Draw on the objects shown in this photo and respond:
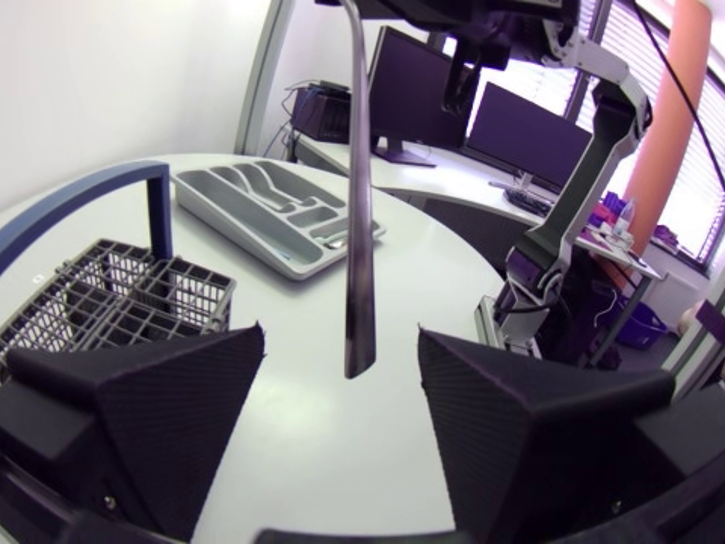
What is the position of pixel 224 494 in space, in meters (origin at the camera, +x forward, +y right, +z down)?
(0.220, -0.111, 0.184)

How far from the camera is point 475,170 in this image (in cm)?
200.0

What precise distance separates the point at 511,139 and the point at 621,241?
0.881 m

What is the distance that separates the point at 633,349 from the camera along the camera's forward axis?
2.183 m

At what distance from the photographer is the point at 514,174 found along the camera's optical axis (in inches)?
85.80

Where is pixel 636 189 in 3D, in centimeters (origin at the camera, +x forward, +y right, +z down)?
(169.9, 183.7, -50.9)

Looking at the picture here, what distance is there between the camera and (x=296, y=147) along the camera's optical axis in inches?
57.41

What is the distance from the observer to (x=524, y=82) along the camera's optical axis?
81.30 inches

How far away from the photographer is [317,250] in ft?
1.765

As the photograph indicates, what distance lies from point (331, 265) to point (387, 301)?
0.376 feet

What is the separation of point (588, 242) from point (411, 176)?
3.025ft

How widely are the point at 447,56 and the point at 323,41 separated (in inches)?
38.81

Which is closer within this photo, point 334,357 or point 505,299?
point 334,357

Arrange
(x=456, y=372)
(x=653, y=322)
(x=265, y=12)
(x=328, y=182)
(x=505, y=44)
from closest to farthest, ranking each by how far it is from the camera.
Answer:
(x=456, y=372)
(x=505, y=44)
(x=328, y=182)
(x=265, y=12)
(x=653, y=322)

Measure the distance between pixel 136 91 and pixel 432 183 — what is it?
1.102 m

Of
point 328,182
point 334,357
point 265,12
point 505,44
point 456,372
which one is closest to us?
point 456,372

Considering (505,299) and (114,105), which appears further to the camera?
(114,105)

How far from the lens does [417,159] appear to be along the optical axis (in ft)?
5.211

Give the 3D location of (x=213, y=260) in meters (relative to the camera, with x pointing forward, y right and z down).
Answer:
(0.481, -0.224, -0.014)

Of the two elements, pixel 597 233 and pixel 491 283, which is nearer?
pixel 491 283

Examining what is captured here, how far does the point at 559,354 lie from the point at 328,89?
1845 mm

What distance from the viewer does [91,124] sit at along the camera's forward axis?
1.811 ft

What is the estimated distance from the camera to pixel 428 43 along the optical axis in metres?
1.904
